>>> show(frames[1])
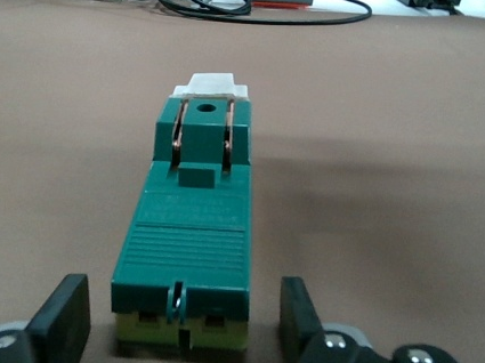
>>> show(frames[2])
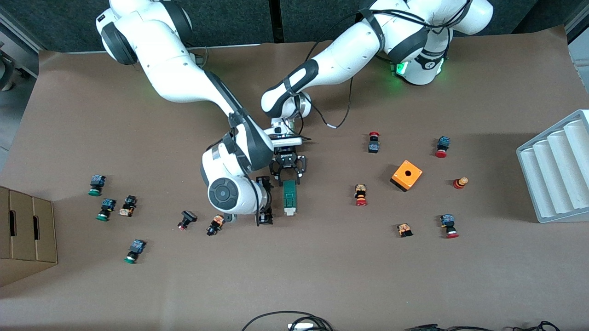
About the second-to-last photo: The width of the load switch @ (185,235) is 4.3 centimetres.
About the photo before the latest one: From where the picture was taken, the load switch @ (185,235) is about 15.3 centimetres away.
